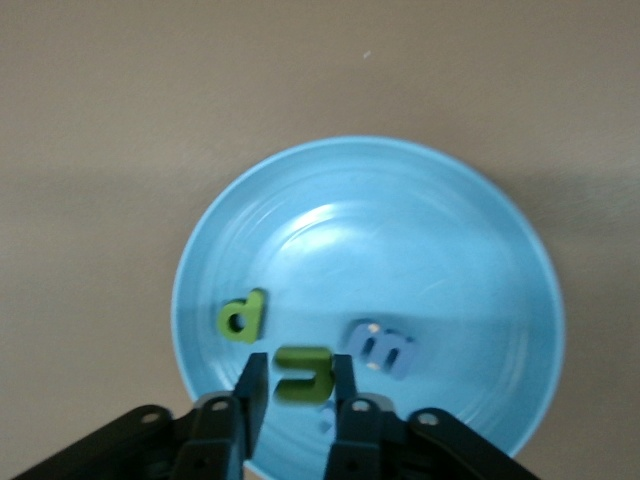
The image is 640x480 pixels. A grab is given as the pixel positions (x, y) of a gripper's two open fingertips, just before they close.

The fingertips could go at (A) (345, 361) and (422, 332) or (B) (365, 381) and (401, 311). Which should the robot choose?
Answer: B

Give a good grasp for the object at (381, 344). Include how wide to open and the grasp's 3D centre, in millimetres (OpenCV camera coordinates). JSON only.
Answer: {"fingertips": [[366, 381], [399, 310]], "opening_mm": 47, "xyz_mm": [33, 57, 216]}

